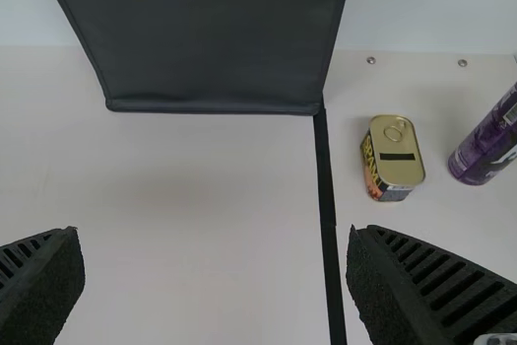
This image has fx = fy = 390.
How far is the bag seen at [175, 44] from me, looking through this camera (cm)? 44.8 centimeters
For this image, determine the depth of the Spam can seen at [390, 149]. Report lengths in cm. 46.9 centimeters
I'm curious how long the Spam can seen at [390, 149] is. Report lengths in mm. 109 millimeters
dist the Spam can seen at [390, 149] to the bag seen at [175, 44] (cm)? 28.4 centimeters
